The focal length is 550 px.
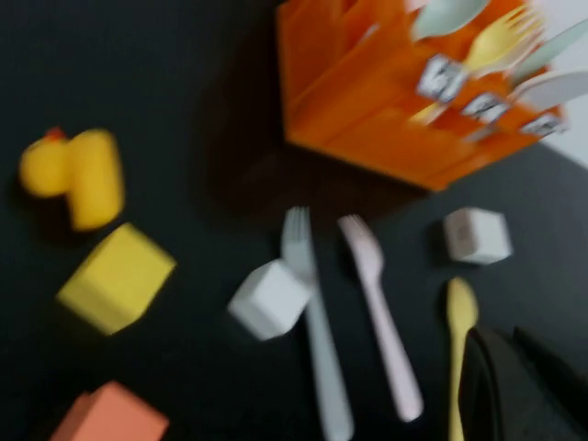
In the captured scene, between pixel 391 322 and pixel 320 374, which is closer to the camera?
pixel 320 374

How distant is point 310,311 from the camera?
0.403m

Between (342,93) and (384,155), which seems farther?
(384,155)

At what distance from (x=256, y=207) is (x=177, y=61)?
0.123m

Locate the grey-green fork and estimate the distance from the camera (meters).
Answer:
(317, 322), 0.402 meters

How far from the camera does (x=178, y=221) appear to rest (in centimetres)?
36.2

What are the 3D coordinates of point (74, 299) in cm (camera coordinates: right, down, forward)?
(-11.2, 3.7, 29.1)

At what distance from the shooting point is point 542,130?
1.529ft

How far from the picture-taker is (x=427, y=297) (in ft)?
1.647

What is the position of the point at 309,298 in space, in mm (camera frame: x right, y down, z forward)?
(13, 47, 375)

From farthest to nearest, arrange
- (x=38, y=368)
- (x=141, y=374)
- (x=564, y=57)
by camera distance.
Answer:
(x=564, y=57) > (x=141, y=374) > (x=38, y=368)

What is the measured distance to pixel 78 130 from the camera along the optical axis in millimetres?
340

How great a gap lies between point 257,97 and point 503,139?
0.701ft

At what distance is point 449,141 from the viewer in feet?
1.541

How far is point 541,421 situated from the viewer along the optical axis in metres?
0.077

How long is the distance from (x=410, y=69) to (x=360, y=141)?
95mm

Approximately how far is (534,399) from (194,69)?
0.383 meters

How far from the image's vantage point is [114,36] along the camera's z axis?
0.384 metres
